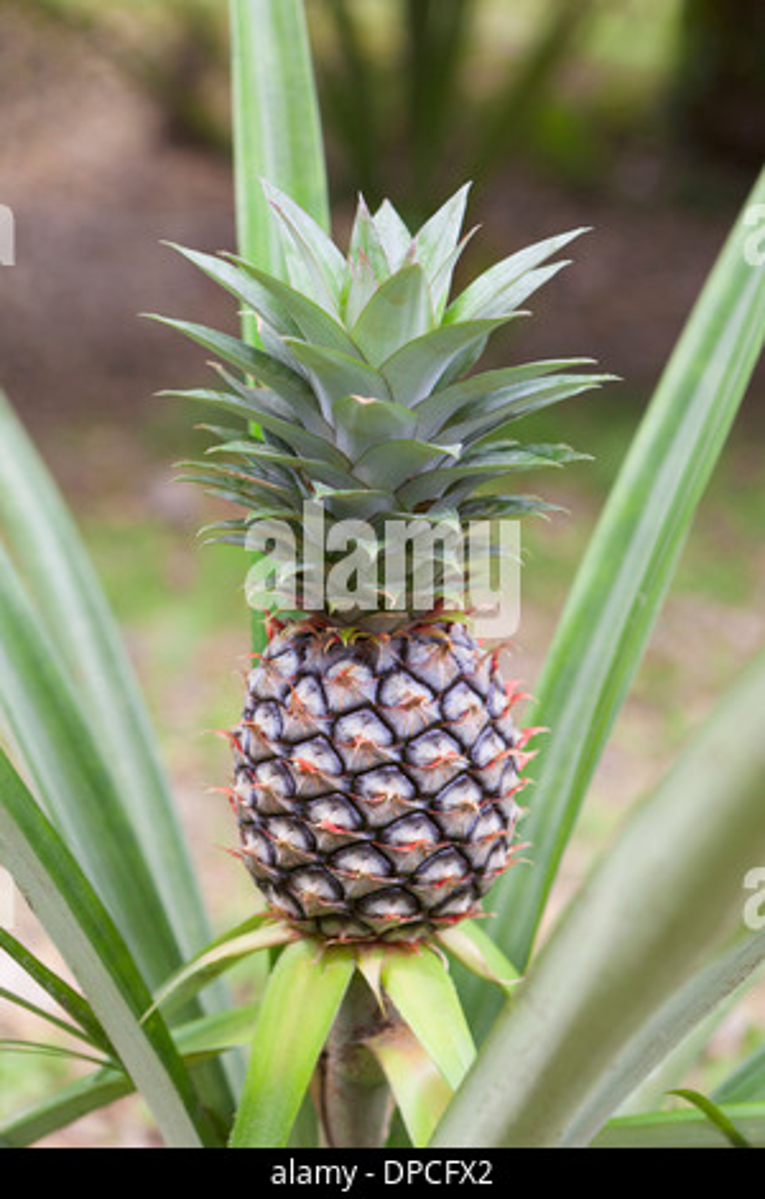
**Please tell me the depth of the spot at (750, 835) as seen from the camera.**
44.3 cm

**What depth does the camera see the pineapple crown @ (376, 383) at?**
67.6 cm

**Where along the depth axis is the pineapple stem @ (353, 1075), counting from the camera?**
75.8 cm

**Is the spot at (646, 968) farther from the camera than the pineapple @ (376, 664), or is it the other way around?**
The pineapple @ (376, 664)

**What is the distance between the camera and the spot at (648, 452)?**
79.8 cm

